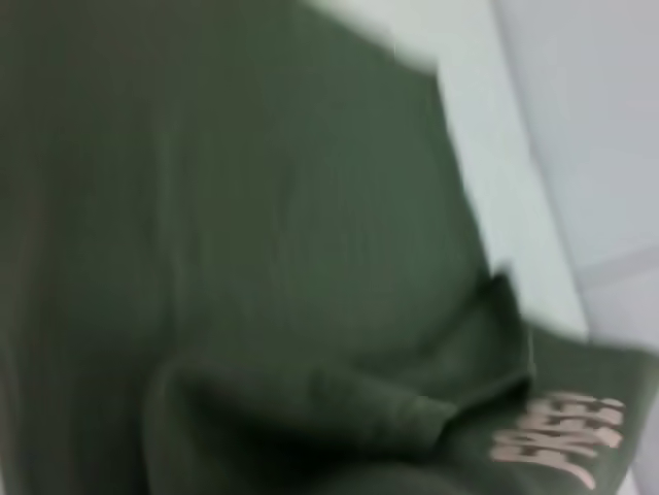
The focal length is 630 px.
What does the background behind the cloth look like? It is a plain, pale whitish surface with faint straight lines across it.
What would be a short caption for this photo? Blurry close-up of dark green fabric
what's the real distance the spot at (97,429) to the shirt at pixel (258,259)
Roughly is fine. around 136 mm
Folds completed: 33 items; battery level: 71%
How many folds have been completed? 33 items
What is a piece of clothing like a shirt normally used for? Wearing on the body
